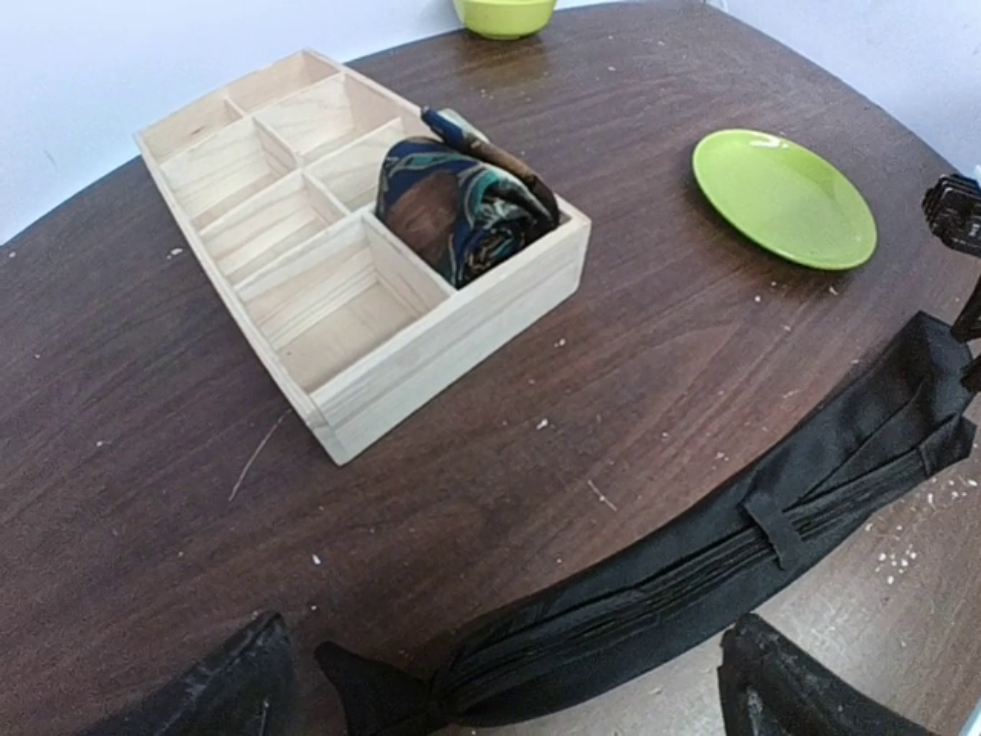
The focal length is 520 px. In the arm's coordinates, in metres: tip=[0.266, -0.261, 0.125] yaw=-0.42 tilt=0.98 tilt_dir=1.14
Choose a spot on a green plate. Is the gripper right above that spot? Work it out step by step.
Green plate: pixel (785, 198)
Going straight down, the gripper lands at: (503, 660)
Error right in the image ~ 0.212 m
Error up in the image ~ 0.293 m
Image right, in the arm's axes = (cos(yaw), sin(yaw)) = (cos(-0.42), sin(-0.42)) = (0.913, -0.408)
Image up, in the arm's axes = (-sin(yaw), cos(yaw)) = (0.408, 0.913)
Move = error right * image right + error up * image up = 0.212 * (0.913, -0.408) + 0.293 * (0.408, 0.913) = (0.313, 0.181) m
Goal = tip + move = (0.266, -0.261) + (0.313, 0.181) = (0.579, -0.080) m
Length of the move = sqrt(0.313**2 + 0.181**2) = 0.362 m
Lined up (within 0.02 m)? 0.362 >= 0.02, so no
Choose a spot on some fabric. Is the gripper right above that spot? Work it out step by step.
Fabric: pixel (457, 198)
Going straight down, the gripper lands at: (503, 660)
Error right in the image ~ -0.021 m
Error up in the image ~ 0.168 m
Image right, in the arm's axes = (cos(yaw), sin(yaw)) = (cos(-0.42), sin(-0.42)) = (0.913, -0.408)
Image up, in the arm's axes = (-sin(yaw), cos(yaw)) = (0.408, 0.913)
Move = error right * image right + error up * image up = -0.021 * (0.913, -0.408) + 0.168 * (0.408, 0.913) = (0.049, 0.162) m
Goal = tip + move = (0.266, -0.261) + (0.049, 0.162) = (0.315, -0.099) m
Length of the move = sqrt(0.049**2 + 0.162**2) = 0.169 m
Lined up (within 0.02 m)? 0.169 >= 0.02, so no
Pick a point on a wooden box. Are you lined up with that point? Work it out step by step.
Wooden box: pixel (373, 325)
Going straight down, the gripper lands at: (503, 660)
Error right in the image ~ -0.070 m
Error up in the image ~ 0.162 m
Image right, in the arm's axes = (cos(yaw), sin(yaw)) = (cos(-0.42), sin(-0.42)) = (0.913, -0.408)
Image up, in the arm's axes = (-sin(yaw), cos(yaw)) = (0.408, 0.913)
Move = error right * image right + error up * image up = -0.070 * (0.913, -0.408) + 0.162 * (0.408, 0.913) = (0.002, 0.176) m
Goal = tip + move = (0.266, -0.261) + (0.002, 0.176) = (0.268, -0.085) m
Length of the move = sqrt(0.002**2 + 0.176**2) = 0.176 m
Lined up (within 0.02 m)? 0.176 >= 0.02, so no
